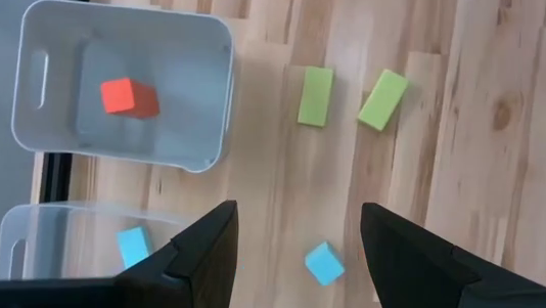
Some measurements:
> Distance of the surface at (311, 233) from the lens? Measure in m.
0.359
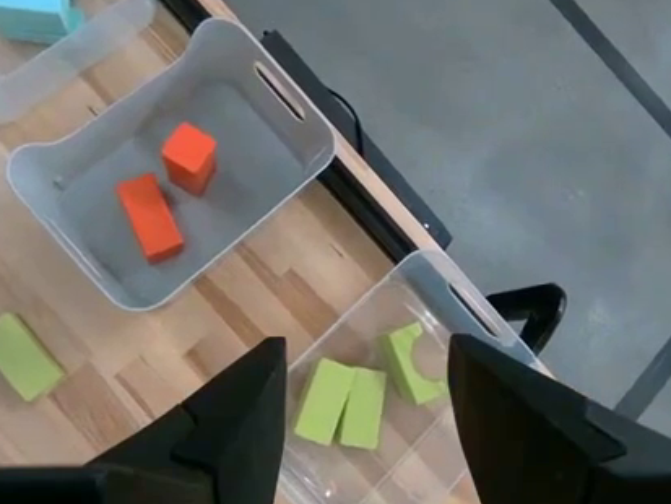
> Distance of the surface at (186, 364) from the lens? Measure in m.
0.419
